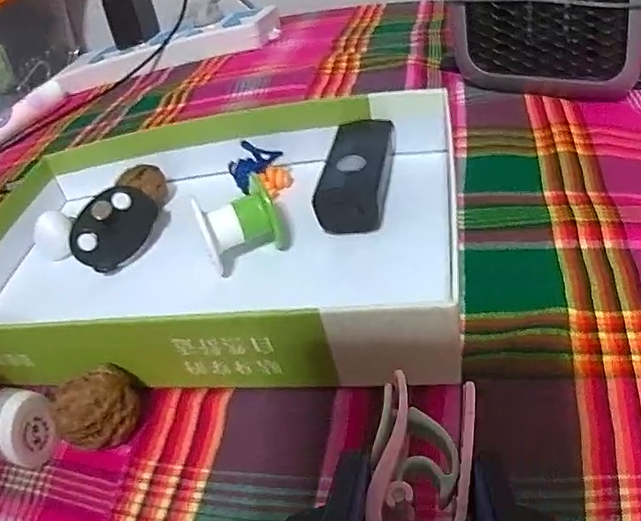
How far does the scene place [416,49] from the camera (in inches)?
15.88

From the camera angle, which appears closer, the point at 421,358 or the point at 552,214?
the point at 421,358

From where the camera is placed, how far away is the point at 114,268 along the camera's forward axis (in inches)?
9.61

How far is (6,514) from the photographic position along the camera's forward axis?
0.16 meters

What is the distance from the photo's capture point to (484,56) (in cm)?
29.5

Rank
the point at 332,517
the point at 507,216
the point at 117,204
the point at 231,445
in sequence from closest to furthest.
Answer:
the point at 332,517 → the point at 231,445 → the point at 507,216 → the point at 117,204

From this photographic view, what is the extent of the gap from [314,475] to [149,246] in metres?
0.15

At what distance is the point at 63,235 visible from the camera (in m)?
0.26

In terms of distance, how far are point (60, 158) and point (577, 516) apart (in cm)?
31.9

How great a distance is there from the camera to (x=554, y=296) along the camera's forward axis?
0.18 m

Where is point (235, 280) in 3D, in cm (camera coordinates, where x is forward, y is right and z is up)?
(22.2, -3.5, -0.8)

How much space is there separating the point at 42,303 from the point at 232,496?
15.6 cm

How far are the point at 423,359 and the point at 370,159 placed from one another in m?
0.11

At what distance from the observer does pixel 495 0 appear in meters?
0.27

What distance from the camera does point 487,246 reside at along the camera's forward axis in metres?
0.21

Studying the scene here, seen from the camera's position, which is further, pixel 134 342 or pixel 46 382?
pixel 46 382

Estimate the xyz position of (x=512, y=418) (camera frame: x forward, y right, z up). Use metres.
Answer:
(0.148, 0.056, -0.046)

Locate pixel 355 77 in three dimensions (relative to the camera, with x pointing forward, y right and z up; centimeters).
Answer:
(37.2, 2.2, 13.0)

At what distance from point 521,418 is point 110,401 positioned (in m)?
0.13

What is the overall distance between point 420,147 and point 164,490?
19.2 cm

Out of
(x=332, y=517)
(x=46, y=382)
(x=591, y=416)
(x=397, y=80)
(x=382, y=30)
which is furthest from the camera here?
(x=382, y=30)

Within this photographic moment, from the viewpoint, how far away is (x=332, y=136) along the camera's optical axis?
26.7cm

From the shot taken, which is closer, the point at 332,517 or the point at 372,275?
the point at 332,517
